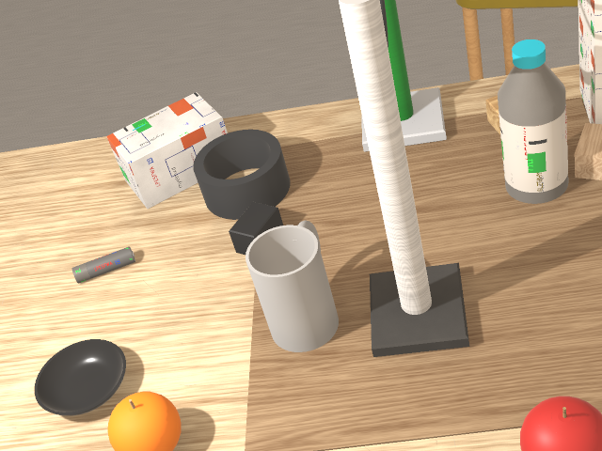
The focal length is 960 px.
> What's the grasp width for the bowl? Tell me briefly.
Looks like 0.088 metres.
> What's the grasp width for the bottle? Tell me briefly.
Looks like 0.061 metres.
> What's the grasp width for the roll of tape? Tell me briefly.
Looks like 0.097 metres.
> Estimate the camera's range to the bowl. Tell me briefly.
Looks like 0.917 metres.
